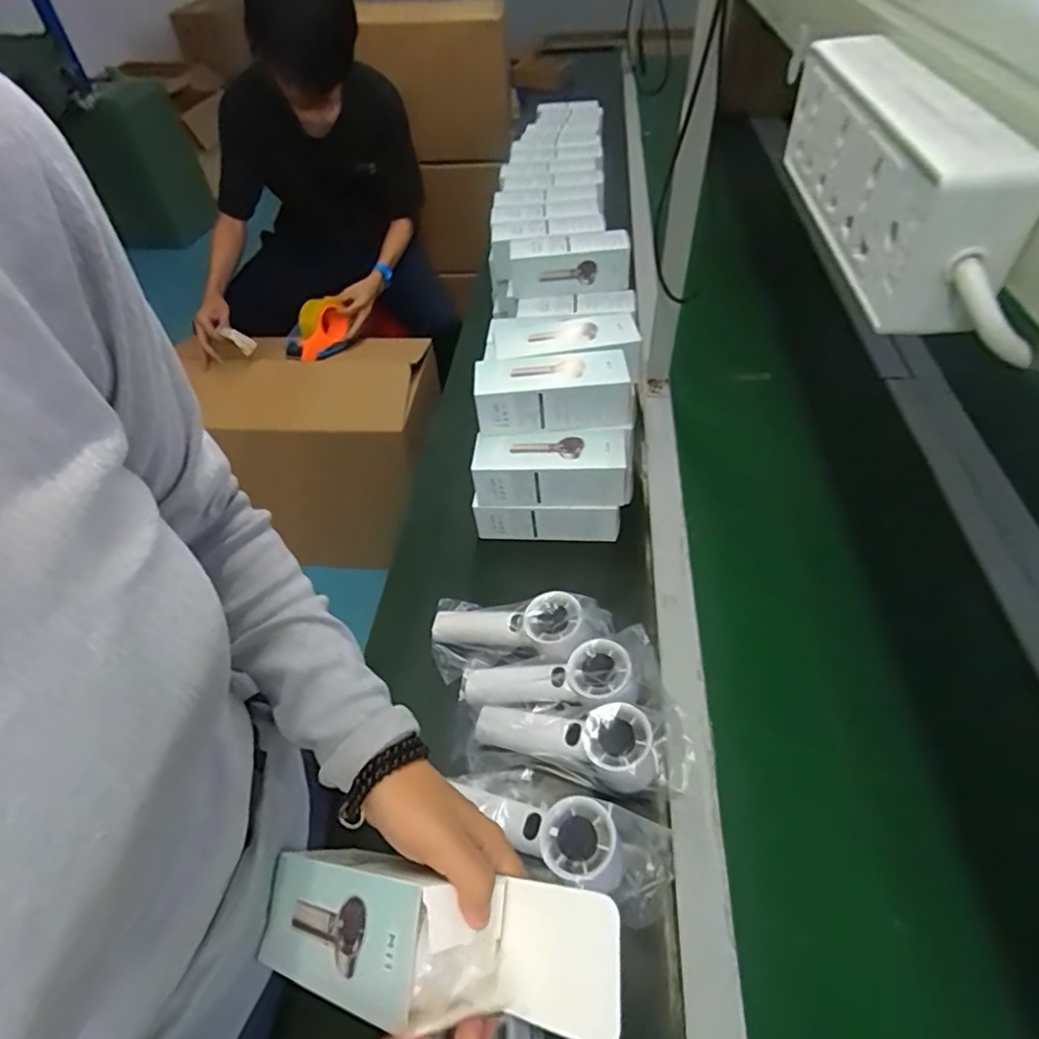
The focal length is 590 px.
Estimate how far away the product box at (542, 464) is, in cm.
65.0
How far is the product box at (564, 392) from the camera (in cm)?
64.4
